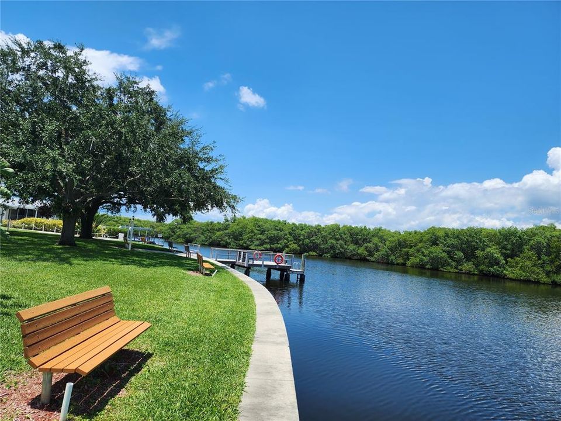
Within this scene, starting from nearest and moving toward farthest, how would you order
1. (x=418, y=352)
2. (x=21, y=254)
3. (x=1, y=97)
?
(x=418, y=352) → (x=21, y=254) → (x=1, y=97)

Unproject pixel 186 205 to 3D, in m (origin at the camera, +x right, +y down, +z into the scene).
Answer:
(-6.81, -0.36, 26.19)

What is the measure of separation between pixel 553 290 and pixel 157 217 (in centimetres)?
4598

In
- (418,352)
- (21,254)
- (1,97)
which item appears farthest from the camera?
(1,97)

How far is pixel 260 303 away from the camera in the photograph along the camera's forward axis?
1276 centimetres

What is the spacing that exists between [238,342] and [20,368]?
12.5 ft

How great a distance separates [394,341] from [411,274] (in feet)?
134

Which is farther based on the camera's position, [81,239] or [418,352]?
[81,239]

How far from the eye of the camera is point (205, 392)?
503 cm

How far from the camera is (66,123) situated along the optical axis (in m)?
20.9

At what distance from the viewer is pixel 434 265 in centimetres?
6938

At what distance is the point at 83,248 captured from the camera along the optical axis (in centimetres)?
2252

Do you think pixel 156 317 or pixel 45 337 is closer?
pixel 45 337

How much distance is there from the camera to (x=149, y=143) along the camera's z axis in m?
22.7

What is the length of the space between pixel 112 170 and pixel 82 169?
1715 millimetres

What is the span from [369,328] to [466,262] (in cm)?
6045

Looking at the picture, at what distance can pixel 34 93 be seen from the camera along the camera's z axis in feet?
69.7

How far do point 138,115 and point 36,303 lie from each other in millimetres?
16704

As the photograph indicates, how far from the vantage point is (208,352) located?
6660mm

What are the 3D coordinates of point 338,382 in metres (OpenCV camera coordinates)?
(1.36, 4.02, 8.51)

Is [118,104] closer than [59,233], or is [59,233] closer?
[118,104]

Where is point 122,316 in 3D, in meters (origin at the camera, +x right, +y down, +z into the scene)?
(-3.57, 2.39, 8.19)

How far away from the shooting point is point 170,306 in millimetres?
10109
